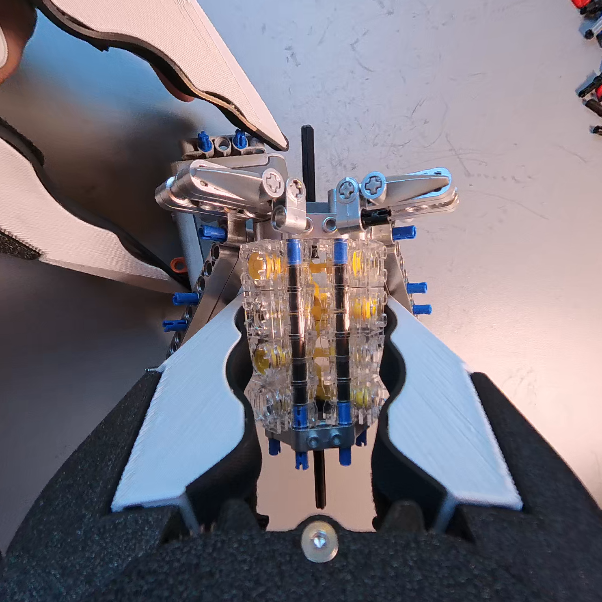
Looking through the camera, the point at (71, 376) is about 6.6 inches away.
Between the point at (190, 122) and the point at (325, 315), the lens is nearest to the point at (325, 315).
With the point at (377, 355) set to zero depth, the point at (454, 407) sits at -1.5 inches.
